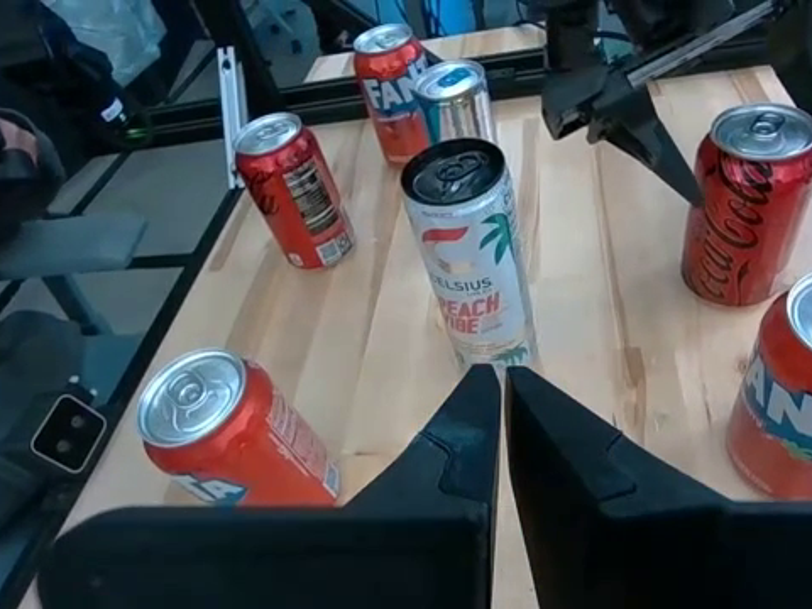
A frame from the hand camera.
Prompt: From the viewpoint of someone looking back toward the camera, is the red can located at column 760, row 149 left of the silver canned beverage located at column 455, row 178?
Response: yes

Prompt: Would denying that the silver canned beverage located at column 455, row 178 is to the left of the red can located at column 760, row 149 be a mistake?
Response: yes

